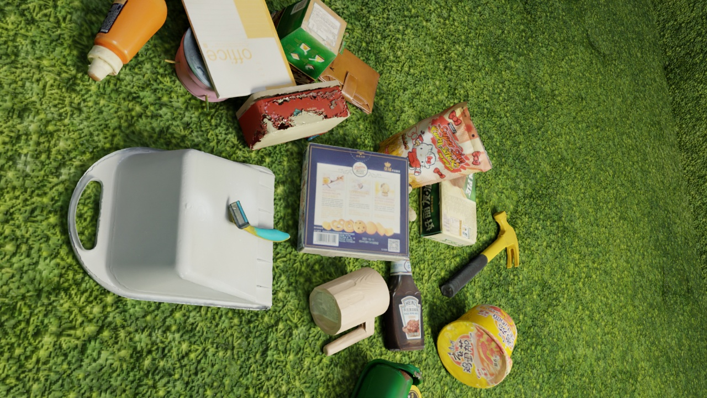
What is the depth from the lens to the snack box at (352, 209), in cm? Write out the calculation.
Opposite edges: (352, 148), (352, 257)
Real span parallel to the image plane ≈ 18.3 cm
Apparent span = 257 - 148 = 109 px
Focal length ≈ 510 px
Depth = focal length × real span / apparent span = 510 × 18.3 / 109 = 85.6 cm
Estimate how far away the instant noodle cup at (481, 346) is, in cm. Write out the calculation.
Opposite edges: (481, 304), (481, 388)
Real span parallel to the image plane ≈ 16.3 cm
Apparent span = 388 - 304 = 84 px
Depth = focal length × real span / apparent span = 510 × 16.3 / 84 = 99.0 cm
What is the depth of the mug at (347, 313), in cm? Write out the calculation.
Opposite edges: (315, 323), (389, 292)
Real span parallel to the image plane ≈ 13.0 cm
Apparent span = √((389 - 315)² + (323 - 292)²) = 80 px
Depth = focal length × real span / apparent span = 510 × 13.0 / 80 = 82.9 cm
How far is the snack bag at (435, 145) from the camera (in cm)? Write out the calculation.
Opposite edges: (378, 150), (469, 113)
Real span parallel to the image plane ≈ 18.2 cm
Apparent span = √((469 - 378)² + (150 - 113)²) = 98 px
Depth = focal length × real span / apparent span = 510 × 18.2 / 98 = 94.7 cm
